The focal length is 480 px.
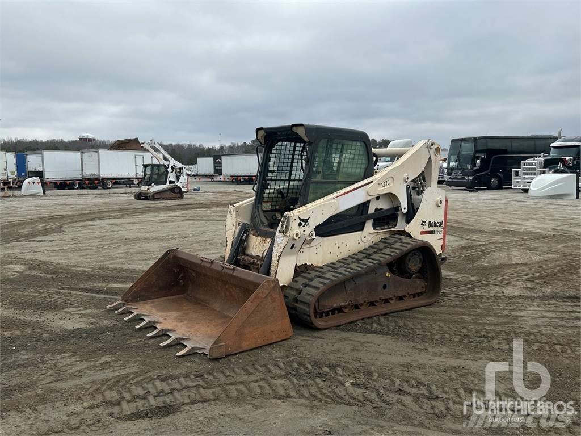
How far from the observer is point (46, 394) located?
147 inches

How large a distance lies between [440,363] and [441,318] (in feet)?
4.24

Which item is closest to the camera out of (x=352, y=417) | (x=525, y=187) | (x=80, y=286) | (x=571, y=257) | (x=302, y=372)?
(x=352, y=417)

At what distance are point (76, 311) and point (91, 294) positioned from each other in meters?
0.78

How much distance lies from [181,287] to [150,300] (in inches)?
16.1

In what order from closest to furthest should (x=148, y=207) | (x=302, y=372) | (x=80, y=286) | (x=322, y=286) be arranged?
(x=302, y=372)
(x=322, y=286)
(x=80, y=286)
(x=148, y=207)

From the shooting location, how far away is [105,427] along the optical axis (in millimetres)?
3240

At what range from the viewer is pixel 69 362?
432cm

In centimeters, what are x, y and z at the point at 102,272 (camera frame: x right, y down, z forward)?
(-312, 90, 795)

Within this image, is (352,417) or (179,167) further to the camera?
(179,167)

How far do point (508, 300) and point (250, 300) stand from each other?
3717 mm

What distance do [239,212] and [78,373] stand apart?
2.79 m

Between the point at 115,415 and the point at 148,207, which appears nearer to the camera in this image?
the point at 115,415

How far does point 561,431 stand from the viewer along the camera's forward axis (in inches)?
127

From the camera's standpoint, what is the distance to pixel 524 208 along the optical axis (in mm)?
17922

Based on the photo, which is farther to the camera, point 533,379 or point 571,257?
point 571,257

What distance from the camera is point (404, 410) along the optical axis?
3455 millimetres

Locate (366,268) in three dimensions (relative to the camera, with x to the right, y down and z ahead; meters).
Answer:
(0.84, 0.56, 5.29)

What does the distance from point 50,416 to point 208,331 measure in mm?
1723

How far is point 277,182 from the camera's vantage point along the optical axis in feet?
20.9

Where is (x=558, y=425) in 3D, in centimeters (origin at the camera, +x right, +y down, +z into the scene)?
(184, 143, 329)

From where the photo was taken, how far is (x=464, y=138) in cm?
3000

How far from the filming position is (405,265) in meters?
5.80
